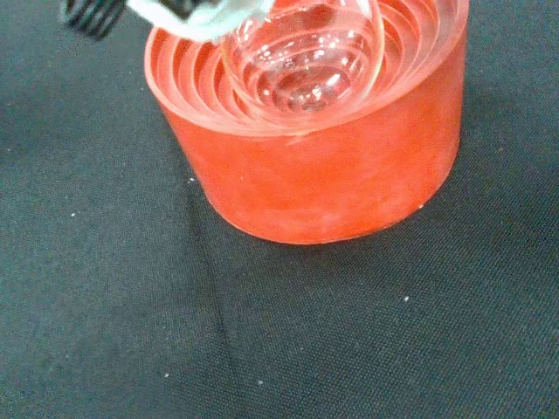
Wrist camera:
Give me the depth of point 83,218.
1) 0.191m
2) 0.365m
1
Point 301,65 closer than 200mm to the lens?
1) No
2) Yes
2
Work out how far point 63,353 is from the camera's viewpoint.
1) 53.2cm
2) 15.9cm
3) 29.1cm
2
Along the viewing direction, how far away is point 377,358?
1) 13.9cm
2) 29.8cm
1
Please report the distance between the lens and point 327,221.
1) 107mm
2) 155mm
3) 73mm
2
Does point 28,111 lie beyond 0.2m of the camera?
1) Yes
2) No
1
